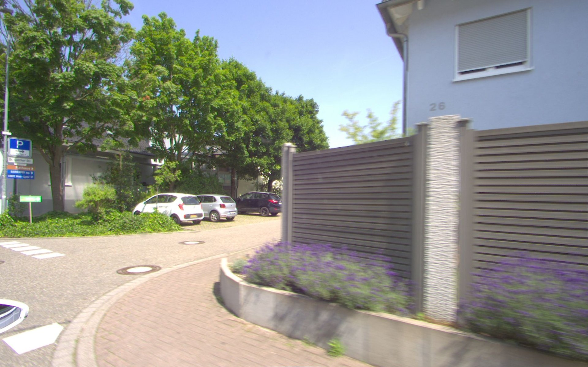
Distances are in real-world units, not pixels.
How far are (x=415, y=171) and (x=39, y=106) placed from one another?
14.3 metres

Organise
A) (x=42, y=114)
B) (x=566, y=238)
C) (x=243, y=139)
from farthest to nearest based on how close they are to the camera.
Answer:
1. (x=243, y=139)
2. (x=42, y=114)
3. (x=566, y=238)

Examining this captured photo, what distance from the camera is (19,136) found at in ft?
41.6

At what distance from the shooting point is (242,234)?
1149 centimetres

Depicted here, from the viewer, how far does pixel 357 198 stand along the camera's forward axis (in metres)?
3.56

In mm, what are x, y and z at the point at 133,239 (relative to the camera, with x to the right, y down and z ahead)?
(-5173, 1563, 9689)

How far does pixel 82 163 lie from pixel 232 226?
1226 centimetres

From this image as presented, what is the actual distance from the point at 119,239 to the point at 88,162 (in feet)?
43.9

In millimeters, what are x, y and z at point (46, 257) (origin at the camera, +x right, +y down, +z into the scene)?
(-5605, 1490, 6800)

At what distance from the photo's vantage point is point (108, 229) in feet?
35.7

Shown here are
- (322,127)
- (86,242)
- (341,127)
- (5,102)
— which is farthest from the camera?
(322,127)

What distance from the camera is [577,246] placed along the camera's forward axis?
2.36 meters

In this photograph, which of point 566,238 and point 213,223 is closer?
point 566,238

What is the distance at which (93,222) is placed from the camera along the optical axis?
11591mm

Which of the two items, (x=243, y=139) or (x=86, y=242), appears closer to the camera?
(x=86, y=242)

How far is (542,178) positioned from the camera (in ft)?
8.20

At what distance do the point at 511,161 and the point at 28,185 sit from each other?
21.8 meters

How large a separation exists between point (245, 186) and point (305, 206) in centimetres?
3240

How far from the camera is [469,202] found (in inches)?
109

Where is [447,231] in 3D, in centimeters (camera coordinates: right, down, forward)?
(145, 38, 285)

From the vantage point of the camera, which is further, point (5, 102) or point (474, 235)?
point (5, 102)

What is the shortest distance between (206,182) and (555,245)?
20.3 meters

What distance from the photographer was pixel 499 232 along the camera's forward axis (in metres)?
2.65
